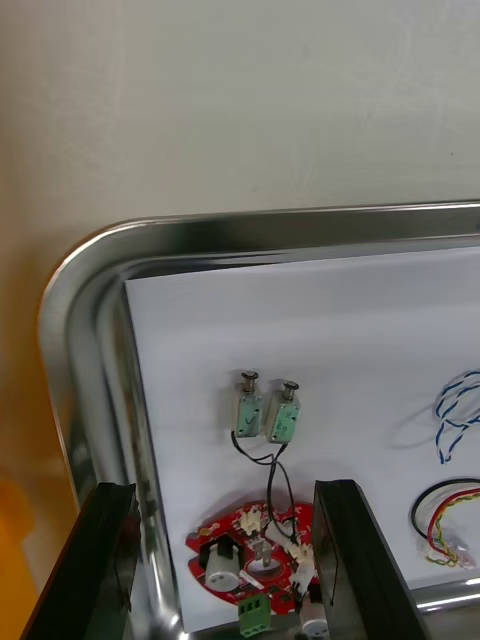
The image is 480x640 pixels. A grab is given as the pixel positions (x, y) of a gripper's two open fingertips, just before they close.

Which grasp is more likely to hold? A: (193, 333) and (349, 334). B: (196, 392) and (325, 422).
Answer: B

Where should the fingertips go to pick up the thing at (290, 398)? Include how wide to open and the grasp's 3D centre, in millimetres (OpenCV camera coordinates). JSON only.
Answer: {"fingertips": [[213, 408], [311, 411]], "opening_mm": 45, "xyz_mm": [15, 44, 173]}

